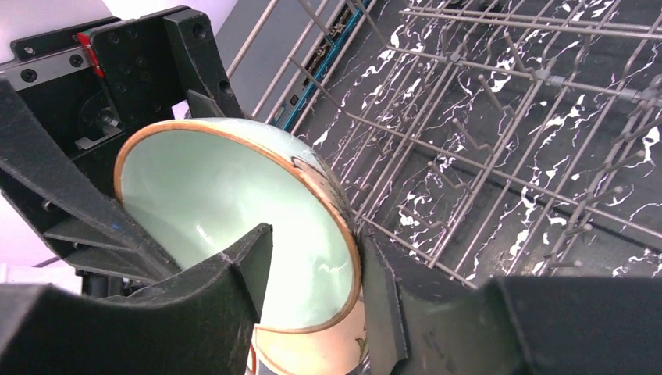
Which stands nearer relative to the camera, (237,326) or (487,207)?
(237,326)

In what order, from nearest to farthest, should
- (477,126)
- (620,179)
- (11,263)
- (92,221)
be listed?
(92,221), (620,179), (477,126), (11,263)

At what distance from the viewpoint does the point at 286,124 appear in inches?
21.86

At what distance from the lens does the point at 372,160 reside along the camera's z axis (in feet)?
1.502

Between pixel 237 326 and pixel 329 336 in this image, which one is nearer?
pixel 237 326

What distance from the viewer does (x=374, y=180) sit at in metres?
0.447

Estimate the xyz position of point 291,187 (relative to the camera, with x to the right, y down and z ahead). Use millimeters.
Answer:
(-17, -2, 146)

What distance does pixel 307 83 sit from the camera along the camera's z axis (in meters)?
0.557

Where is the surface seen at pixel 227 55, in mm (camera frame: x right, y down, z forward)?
(-200, -259, 647)

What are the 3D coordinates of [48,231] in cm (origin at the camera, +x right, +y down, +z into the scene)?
(-13.8, 2.0, 16.4)

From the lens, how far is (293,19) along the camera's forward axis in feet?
1.885

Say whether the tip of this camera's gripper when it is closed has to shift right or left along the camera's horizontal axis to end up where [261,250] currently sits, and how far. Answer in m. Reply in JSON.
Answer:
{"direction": "left", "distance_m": 0.019}

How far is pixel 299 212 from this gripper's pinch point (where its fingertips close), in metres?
0.011

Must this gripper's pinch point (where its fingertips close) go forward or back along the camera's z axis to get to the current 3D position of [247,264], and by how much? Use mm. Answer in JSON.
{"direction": "back", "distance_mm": 45}

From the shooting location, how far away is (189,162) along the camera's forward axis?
0.146m

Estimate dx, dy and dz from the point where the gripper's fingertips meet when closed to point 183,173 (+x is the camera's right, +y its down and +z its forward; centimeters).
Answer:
(-5.8, -2.6, 0.0)

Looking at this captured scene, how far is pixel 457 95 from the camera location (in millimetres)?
424

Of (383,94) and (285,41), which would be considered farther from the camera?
(285,41)

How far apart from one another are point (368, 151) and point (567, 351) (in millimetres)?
442

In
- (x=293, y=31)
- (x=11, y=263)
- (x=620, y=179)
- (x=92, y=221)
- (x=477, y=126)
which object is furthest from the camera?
(x=11, y=263)

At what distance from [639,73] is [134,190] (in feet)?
1.466

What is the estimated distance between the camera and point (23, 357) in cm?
3.3

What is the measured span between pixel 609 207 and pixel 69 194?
1.324ft

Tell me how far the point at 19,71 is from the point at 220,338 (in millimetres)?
149

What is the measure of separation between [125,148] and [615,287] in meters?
0.156

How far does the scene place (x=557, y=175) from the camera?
33.9 centimetres

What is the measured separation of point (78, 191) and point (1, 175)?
0.032 meters
